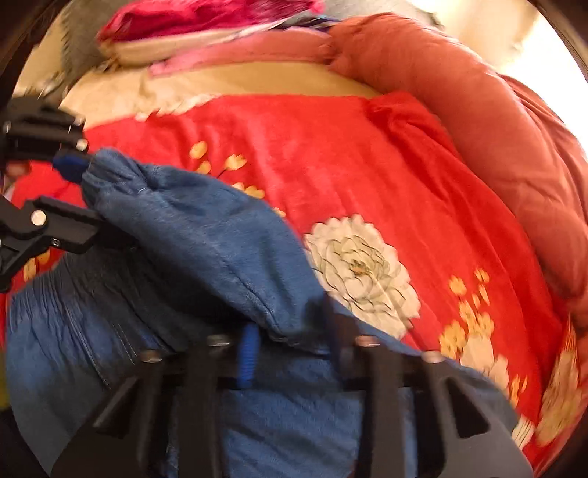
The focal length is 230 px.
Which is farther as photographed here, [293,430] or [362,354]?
[293,430]

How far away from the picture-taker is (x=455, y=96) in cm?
24.9

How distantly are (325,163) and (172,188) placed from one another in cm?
16.4

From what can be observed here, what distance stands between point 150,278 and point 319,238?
0.122 meters

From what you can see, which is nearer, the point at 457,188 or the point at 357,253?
the point at 357,253

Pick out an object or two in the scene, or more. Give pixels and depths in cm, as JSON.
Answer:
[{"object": "jeans", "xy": [206, 235], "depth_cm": 8.5}]

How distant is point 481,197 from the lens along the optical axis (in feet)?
0.745

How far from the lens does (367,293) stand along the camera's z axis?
155mm

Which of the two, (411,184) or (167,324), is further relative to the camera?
(411,184)

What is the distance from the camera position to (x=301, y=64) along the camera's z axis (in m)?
0.484

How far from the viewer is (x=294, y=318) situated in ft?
0.327

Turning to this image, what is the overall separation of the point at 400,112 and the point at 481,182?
0.168 metres

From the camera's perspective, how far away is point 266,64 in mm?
439

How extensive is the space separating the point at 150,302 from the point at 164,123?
20.4 cm

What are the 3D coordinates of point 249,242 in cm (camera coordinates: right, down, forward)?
(-1.8, 0.0, 9.5)

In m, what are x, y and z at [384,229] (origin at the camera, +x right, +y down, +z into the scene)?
(0.083, -0.011, 0.192)

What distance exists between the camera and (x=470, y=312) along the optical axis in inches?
6.47

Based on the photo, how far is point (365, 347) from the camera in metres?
0.071
